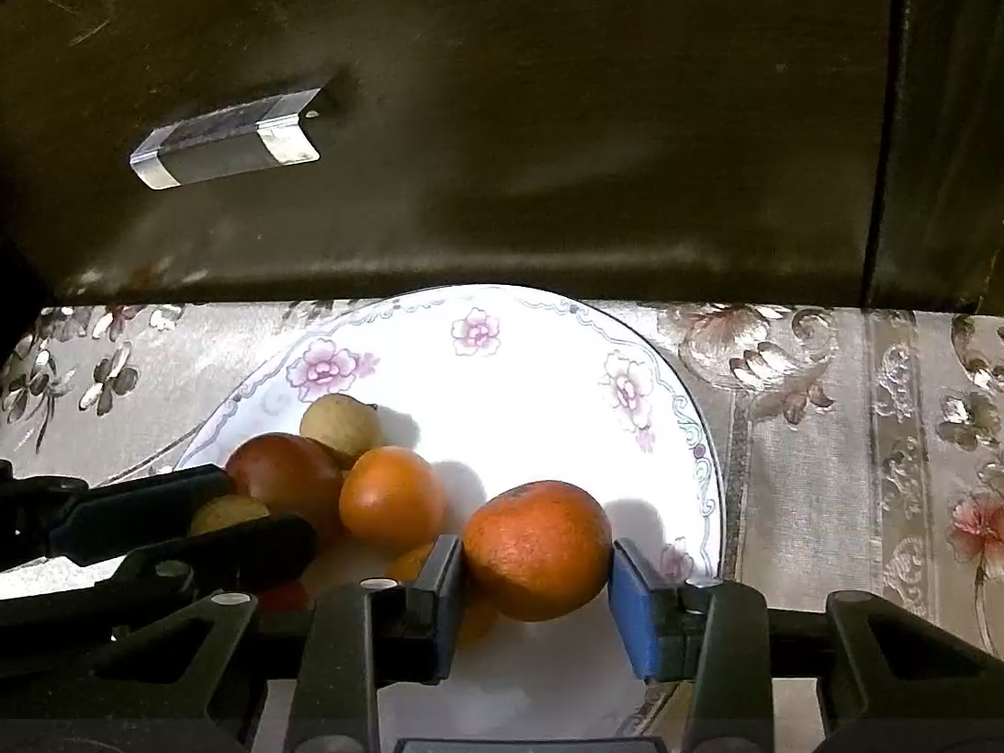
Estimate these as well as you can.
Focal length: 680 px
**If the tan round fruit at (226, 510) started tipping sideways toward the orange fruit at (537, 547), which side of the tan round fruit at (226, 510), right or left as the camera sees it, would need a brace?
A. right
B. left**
A

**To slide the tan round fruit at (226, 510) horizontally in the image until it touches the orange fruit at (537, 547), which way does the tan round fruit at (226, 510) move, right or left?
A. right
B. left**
A

